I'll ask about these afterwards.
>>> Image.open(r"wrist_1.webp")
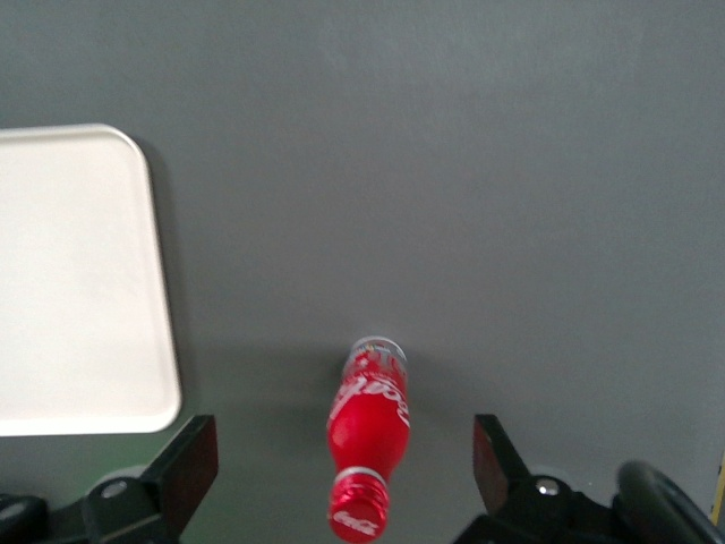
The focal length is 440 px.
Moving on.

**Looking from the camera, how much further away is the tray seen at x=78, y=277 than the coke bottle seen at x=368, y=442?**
14.0 cm

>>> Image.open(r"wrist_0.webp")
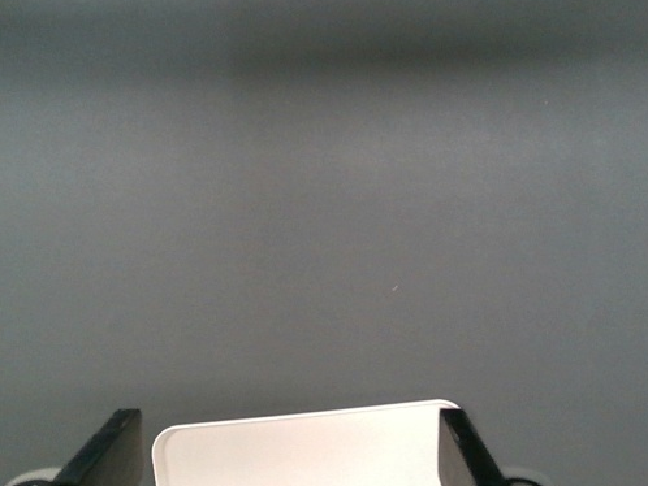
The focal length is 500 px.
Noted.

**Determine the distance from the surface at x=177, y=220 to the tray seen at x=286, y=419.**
27.3 cm

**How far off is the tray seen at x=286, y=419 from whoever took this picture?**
59.8 cm

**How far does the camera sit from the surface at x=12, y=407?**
61.3 cm

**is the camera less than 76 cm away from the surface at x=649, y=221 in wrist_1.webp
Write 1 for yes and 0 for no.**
1

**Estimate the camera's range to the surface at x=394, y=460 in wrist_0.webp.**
59.2 cm

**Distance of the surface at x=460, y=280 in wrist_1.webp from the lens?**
36.2 cm

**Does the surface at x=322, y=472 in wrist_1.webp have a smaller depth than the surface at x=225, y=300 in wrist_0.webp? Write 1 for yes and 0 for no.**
1

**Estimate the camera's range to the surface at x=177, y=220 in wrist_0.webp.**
60.3 cm

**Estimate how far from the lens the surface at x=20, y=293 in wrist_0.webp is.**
61.2 cm

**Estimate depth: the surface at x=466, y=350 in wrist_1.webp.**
37.3 cm

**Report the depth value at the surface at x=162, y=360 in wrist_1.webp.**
38.2 cm

